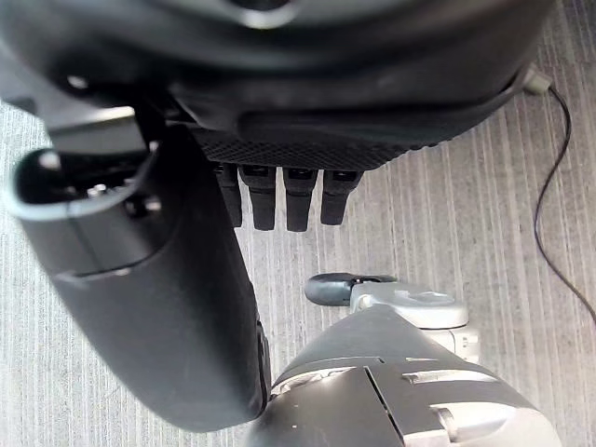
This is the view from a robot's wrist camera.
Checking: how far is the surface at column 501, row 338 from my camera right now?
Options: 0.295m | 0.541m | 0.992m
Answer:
0.541m
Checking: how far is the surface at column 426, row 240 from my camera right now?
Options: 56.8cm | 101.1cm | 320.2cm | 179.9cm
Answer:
56.8cm
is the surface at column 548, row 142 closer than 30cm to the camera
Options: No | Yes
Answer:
No
